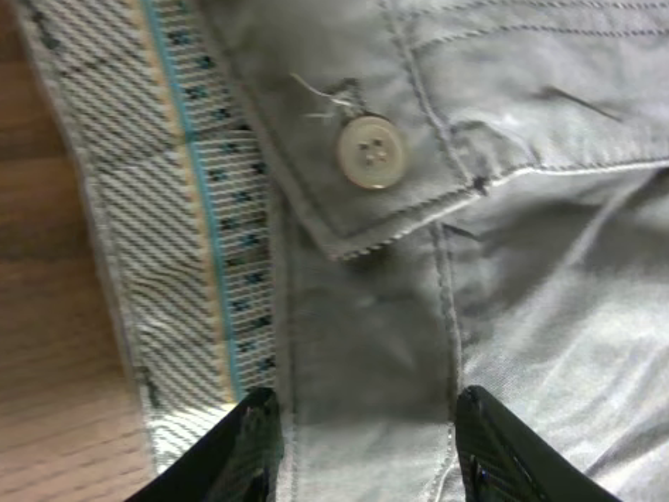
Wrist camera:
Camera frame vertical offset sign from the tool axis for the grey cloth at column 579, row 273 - up
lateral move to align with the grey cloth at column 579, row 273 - 0.056 meters to the right
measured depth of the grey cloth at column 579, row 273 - 0.121 meters
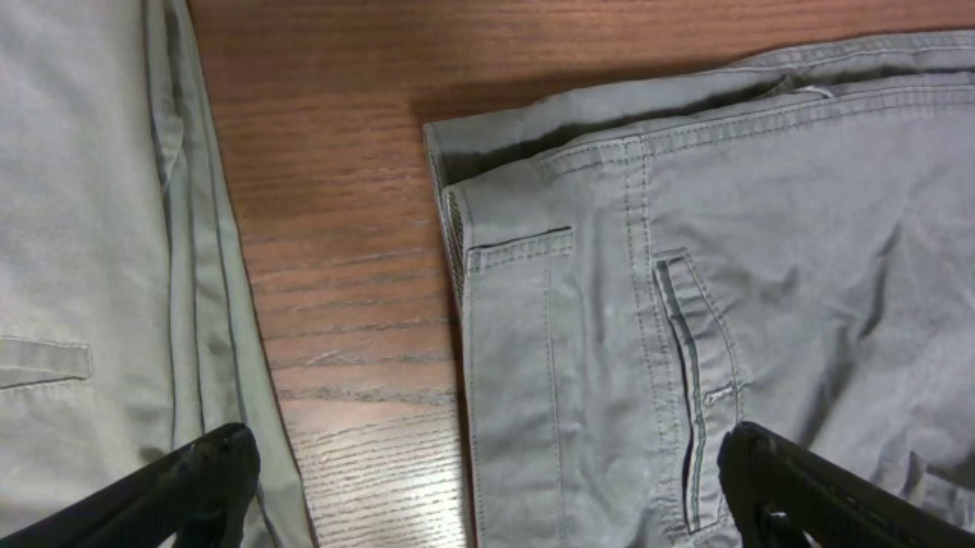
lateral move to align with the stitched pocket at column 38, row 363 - 0.155 meters to the left
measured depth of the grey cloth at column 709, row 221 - 0.225 meters
